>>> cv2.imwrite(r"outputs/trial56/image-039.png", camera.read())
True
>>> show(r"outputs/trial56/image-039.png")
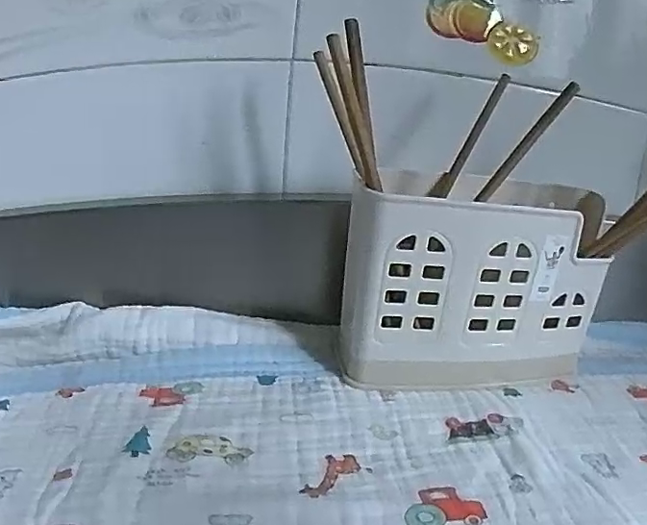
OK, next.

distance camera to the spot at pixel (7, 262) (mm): 433
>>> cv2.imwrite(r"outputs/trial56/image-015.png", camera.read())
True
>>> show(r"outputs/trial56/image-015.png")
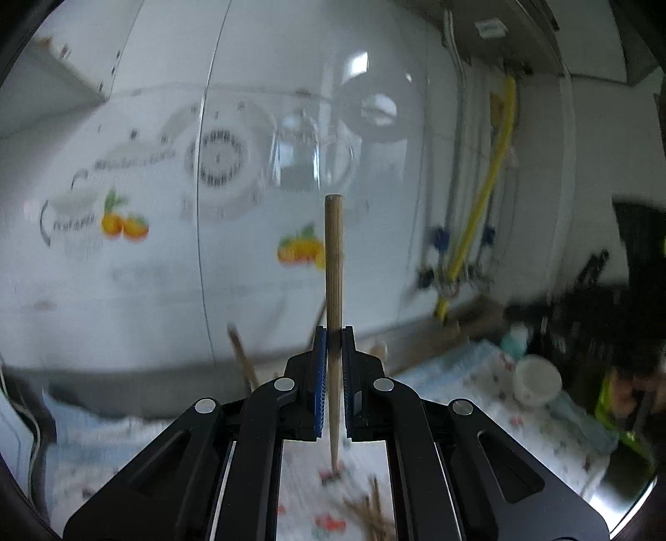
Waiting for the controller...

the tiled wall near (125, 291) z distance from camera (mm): 234
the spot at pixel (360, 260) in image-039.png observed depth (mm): 385
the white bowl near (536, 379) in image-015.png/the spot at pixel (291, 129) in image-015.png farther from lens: white bowl near (536, 379) in image-015.png
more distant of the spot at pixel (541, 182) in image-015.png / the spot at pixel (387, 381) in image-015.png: spot at pixel (541, 182) in image-015.png
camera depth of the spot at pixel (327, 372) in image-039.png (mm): 427
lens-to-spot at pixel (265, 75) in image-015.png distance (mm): 231
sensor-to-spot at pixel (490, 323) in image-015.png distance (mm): 582
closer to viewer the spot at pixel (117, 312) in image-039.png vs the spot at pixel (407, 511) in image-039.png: spot at pixel (407, 511) in image-039.png
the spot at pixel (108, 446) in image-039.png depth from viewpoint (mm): 332
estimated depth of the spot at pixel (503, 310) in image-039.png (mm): 398
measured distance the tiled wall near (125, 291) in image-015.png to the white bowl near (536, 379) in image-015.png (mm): 758
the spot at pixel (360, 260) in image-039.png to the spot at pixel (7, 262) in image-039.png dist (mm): 283
